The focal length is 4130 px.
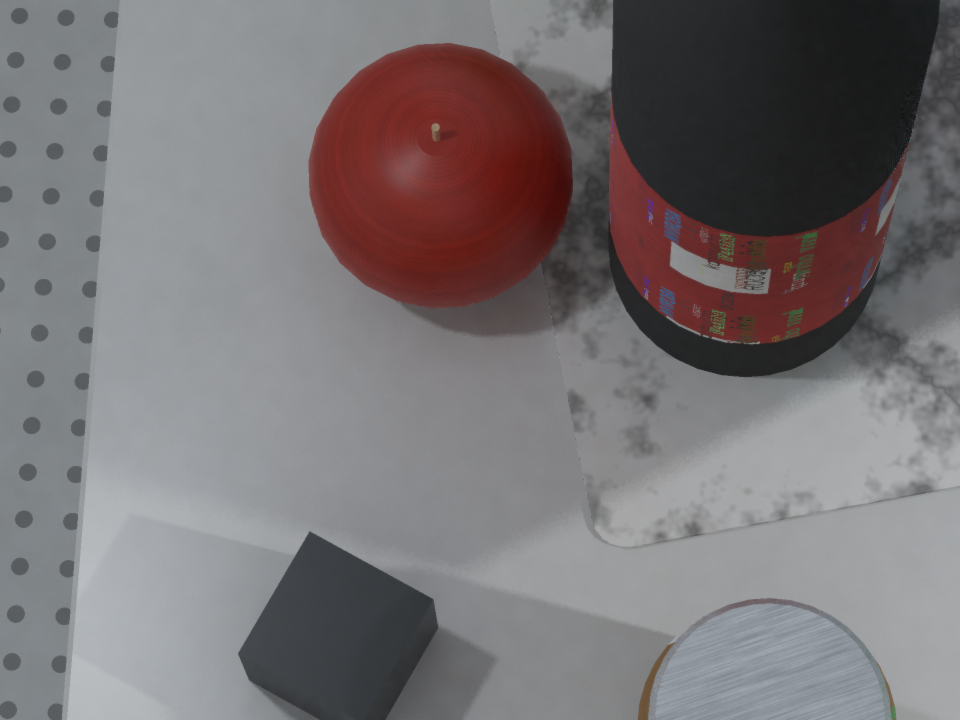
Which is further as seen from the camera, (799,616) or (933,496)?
(933,496)

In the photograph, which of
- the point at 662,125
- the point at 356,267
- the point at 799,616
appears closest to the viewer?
the point at 662,125

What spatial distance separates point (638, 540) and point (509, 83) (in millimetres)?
152

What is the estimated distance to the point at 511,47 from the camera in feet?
4.454

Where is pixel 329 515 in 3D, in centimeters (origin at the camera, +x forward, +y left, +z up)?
(132.0, 4.8, -5.0)

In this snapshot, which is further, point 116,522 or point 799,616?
point 116,522

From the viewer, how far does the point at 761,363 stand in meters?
1.311

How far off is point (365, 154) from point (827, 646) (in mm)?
216

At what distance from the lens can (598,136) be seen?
4.425ft

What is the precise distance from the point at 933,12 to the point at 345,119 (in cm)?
24.0

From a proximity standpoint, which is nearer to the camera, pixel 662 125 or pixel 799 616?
pixel 662 125

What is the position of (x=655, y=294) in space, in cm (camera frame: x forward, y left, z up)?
(127.6, -5.4, 2.0)

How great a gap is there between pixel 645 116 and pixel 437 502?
0.752 ft

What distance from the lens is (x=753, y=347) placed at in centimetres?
129.2

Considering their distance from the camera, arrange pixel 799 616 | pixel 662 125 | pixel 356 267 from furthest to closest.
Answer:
1. pixel 356 267
2. pixel 799 616
3. pixel 662 125

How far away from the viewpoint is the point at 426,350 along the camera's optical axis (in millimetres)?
1333

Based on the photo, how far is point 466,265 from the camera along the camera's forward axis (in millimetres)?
1277

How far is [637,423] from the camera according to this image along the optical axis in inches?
52.09

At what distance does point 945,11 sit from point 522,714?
272 millimetres

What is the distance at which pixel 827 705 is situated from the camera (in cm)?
118.6

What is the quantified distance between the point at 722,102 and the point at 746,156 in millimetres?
22

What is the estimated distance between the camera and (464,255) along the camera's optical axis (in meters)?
1.274

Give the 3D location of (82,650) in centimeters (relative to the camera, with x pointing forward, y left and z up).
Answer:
(131.0, 12.6, -9.2)
